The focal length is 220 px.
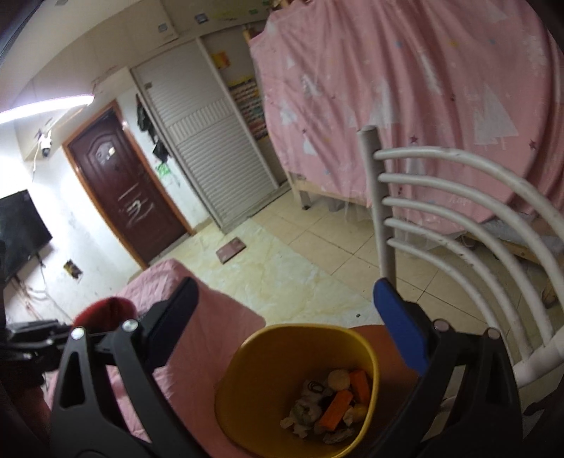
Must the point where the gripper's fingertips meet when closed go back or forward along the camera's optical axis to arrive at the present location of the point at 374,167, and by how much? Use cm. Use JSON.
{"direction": "forward", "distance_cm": 14.5}

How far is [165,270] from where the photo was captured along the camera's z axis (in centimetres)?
37.7

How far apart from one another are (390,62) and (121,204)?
290.9cm

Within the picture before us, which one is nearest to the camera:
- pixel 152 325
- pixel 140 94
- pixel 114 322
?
pixel 152 325

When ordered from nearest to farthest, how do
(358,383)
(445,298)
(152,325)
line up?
(152,325) < (358,383) < (445,298)

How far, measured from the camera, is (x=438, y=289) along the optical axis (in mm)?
795

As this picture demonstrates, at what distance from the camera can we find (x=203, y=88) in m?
1.69

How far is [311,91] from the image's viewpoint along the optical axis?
110.1 centimetres

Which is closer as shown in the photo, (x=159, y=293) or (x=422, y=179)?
(x=422, y=179)

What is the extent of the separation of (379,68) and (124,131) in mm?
2585

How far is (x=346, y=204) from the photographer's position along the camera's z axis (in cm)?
128.3

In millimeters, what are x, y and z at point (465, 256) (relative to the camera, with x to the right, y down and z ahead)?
(195, 37, 174)

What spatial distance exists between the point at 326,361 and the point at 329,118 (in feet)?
3.84

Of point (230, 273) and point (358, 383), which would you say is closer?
point (358, 383)

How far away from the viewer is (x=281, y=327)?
1.011ft

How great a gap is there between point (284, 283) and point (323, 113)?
104.2 centimetres

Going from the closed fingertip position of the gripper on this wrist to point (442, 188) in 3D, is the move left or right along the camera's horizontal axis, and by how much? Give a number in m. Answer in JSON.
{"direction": "right", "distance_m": 0.164}

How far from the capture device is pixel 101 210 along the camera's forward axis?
1913 mm

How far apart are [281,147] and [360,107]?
81.1cm

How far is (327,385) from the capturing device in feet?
1.12

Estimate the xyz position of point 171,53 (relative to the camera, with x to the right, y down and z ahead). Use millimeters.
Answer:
(-1109, -1645, 1400)

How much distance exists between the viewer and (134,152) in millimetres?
2091

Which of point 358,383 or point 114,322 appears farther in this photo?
point 358,383

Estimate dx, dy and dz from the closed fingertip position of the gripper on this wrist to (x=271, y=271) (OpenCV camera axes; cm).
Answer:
(-9.6, 29.5, 131.0)

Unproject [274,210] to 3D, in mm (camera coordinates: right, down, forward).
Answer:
(-108, -117, 2152)

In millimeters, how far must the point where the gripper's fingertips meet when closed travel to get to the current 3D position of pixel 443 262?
221

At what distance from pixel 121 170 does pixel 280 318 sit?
2.48 meters
